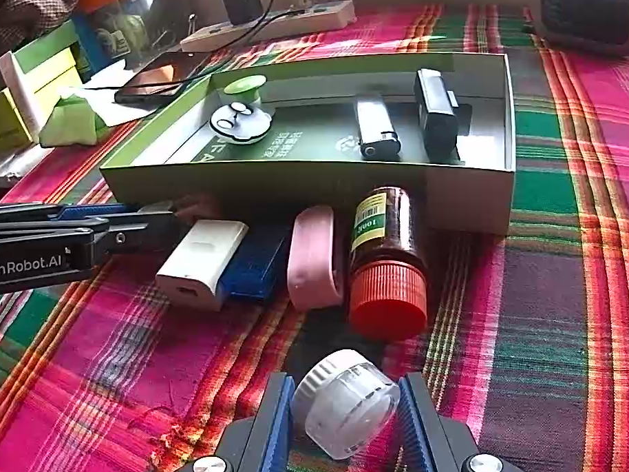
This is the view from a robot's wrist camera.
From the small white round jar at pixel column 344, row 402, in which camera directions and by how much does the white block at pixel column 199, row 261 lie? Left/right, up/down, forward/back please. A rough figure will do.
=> left 6 centimetres, up 4 centimetres, forward 8 centimetres
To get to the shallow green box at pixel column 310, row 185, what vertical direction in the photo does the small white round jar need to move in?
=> up
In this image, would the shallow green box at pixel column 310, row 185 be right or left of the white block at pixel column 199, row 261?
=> right
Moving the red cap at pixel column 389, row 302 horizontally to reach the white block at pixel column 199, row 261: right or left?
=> left
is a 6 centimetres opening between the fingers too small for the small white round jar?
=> no
